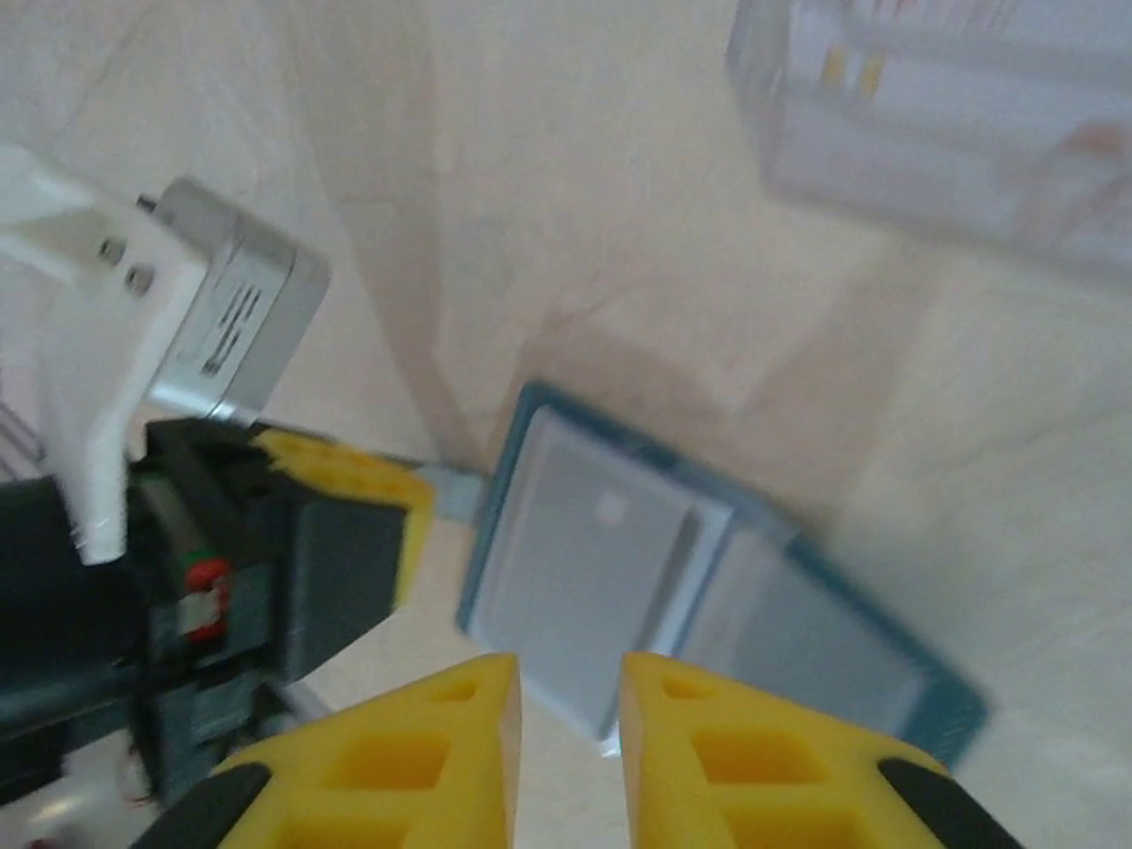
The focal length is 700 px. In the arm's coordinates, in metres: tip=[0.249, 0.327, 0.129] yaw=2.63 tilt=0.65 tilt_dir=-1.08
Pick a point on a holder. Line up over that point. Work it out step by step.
Holder: pixel (602, 566)
Spot straight below the gripper: (797, 508)
Gap right in the image ≈ -0.056 m
Gap up in the image ≈ -0.023 m
Image right, in the arm's axes = (cos(yaw), sin(yaw)) = (cos(2.63), sin(2.63)) = (-0.872, 0.490)
Image up, in the arm's axes = (-sin(yaw), cos(yaw)) = (-0.490, -0.872)
Move = gap right × image right + gap up × image up = -0.056 × (-0.872, 0.490) + (-0.023) × (-0.490, -0.872) = (0.060, -0.007) m
Target = tip + move = (0.249, 0.327) + (0.060, -0.007) = (0.309, 0.320) m
Distance to move = √(0.060² + (-0.007)²) = 0.060 m
Already lined up (within 0.02 m)? 0.060 ≥ 0.02, so no
